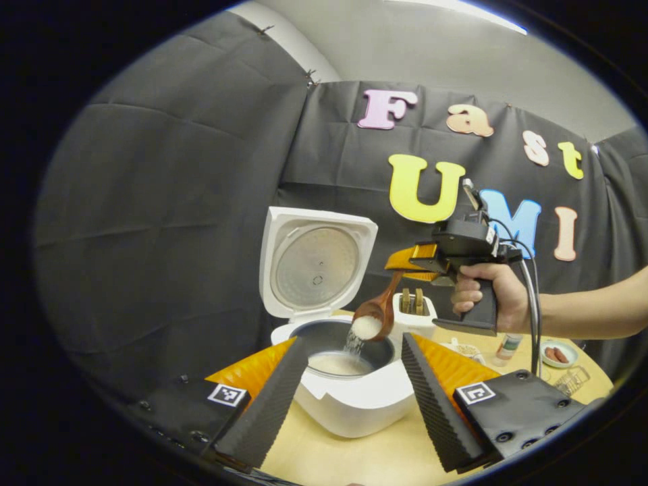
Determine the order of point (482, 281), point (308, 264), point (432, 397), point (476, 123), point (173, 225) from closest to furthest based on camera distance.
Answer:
point (432, 397) → point (482, 281) → point (308, 264) → point (173, 225) → point (476, 123)

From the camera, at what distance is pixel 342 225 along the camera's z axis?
41.9cm

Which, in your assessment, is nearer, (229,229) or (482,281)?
(482,281)

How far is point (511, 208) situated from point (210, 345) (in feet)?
4.826

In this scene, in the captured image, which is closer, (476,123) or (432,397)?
(432,397)

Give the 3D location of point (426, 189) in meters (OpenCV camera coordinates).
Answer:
(0.442, -0.269, 0.832)

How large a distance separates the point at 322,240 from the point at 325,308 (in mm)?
194

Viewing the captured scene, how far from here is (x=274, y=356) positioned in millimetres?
114

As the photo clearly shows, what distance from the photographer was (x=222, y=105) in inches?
23.25

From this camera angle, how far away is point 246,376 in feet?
0.287

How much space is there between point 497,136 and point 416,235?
2.449 feet

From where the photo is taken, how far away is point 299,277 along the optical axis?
0.417m

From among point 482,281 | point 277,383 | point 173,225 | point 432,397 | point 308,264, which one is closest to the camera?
point 432,397

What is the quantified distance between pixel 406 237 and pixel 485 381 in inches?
34.06

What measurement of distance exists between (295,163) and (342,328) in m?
0.872

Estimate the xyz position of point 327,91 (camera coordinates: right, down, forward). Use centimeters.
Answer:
(-1.5, -100.3, 96.3)

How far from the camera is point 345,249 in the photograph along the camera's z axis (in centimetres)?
45.7

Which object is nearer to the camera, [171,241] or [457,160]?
[171,241]

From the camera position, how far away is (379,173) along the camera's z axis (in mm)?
891

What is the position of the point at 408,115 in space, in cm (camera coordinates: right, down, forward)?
(39.9, -73.7, 84.0)

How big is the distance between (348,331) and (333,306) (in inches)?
3.09

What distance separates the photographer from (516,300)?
0.157 metres

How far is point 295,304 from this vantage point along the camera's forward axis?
1.421ft
